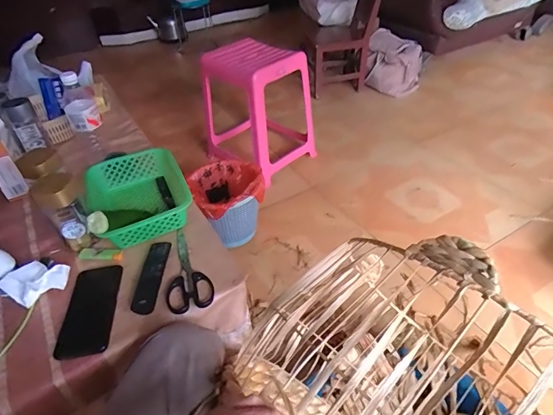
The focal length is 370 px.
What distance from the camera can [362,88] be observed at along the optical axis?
206.5 cm

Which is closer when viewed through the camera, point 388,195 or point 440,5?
point 388,195

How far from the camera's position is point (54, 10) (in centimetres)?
232.8

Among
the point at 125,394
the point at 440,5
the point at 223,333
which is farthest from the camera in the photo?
the point at 440,5

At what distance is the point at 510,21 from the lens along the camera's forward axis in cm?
228.1

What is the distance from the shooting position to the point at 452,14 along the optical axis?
6.072ft

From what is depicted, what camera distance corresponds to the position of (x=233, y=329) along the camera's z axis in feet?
2.140

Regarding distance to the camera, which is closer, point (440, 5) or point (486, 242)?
point (486, 242)

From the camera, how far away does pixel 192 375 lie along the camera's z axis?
470 mm

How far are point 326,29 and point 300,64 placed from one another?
1.003m

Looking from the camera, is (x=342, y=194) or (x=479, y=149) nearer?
(x=342, y=194)

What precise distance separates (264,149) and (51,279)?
3.024 ft

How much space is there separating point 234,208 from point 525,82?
1838 mm

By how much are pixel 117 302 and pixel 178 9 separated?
7.804ft

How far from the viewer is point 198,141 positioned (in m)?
1.726

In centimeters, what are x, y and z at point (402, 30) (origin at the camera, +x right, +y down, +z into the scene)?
(67.2, -94.9, 199.7)

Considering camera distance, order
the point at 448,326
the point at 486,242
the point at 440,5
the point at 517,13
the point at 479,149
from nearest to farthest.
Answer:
1. the point at 448,326
2. the point at 486,242
3. the point at 479,149
4. the point at 440,5
5. the point at 517,13

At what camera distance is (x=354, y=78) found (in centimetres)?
203.9

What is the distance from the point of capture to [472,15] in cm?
191.5

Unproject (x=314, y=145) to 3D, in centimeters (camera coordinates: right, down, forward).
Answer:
(16.0, -26.5, 158.3)

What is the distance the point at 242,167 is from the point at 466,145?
1018 millimetres

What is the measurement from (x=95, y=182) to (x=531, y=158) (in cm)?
165.3

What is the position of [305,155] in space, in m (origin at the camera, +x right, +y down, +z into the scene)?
(0.122, -0.218, 1.578)
